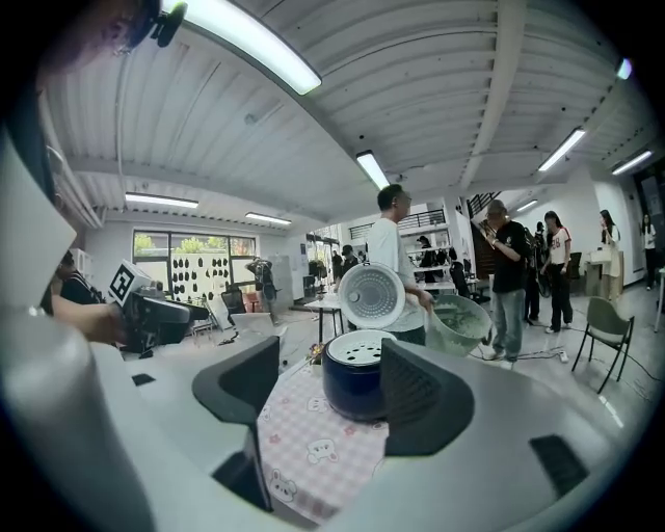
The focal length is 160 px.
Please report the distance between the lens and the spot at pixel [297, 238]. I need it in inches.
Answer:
around 211.9 in
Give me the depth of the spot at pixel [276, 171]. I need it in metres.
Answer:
around 2.290 m
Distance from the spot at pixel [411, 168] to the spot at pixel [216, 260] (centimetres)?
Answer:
around 506.4 cm
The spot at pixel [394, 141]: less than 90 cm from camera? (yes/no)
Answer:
no
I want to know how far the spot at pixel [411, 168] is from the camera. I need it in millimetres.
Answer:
around 2079 mm
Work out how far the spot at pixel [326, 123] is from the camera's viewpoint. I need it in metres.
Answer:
around 1.377 m
